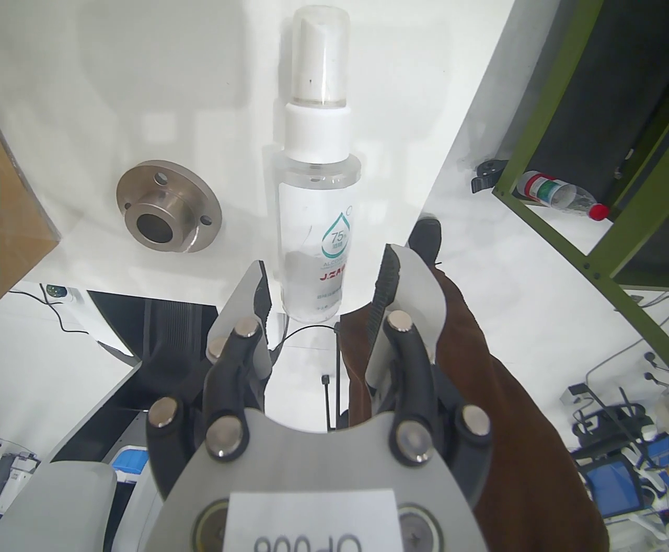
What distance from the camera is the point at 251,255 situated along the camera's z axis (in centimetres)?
16.9

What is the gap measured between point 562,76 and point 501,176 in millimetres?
243

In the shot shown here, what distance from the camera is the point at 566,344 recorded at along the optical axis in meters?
1.37

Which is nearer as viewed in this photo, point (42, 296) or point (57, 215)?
point (57, 215)

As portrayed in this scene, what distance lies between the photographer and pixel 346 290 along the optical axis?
0.625 ft

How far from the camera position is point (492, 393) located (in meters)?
0.46

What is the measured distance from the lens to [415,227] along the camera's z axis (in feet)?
2.66

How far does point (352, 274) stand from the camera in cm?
18.0

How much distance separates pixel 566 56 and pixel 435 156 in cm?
68.7

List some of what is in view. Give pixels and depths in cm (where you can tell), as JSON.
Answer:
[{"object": "clear spray bottle", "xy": [316, 208]}, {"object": "round metal flange", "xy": [167, 205], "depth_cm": 12.5}, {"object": "green metal rack", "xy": [576, 156], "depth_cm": 56.9}, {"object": "red-capped bottle", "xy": [562, 197], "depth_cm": 54.5}]

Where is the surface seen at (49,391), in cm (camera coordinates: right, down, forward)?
(-191.6, 85.4, 163.4)

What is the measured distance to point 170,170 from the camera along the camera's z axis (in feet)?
0.41

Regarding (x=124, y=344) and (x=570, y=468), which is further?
(x=124, y=344)

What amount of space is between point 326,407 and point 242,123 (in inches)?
66.88

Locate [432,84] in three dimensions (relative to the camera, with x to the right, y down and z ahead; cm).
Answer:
(4.9, -8.1, 10.4)

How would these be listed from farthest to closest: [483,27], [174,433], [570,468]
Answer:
[570,468]
[483,27]
[174,433]

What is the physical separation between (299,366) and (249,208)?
141.5 cm

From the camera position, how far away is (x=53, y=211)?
0.15 m
